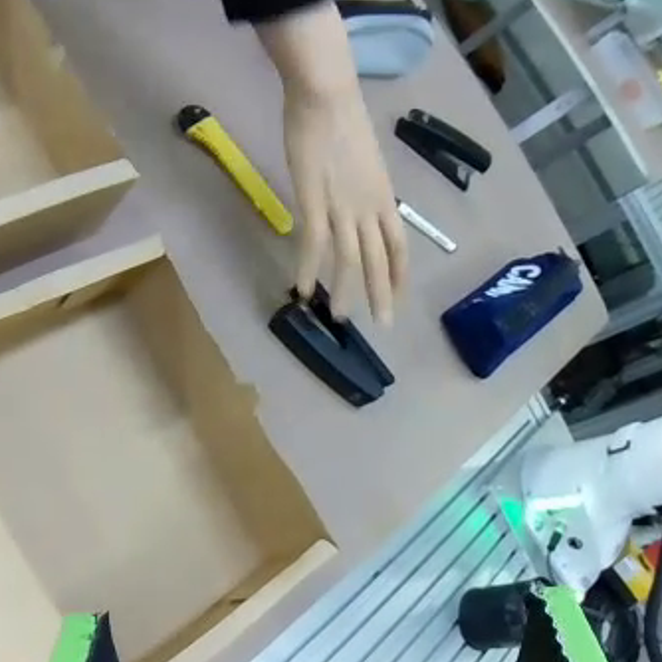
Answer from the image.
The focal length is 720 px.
(1) To pick up the black stapler at [330, 345], how wide is it across?
A: 3.1 cm B: 5.2 cm
Solution: B
(2) What's your best estimate of how long the black stapler at [330, 345] is?
A: 11.5 cm B: 95.8 cm C: 23.3 cm D: 47.2 cm
Solution: A
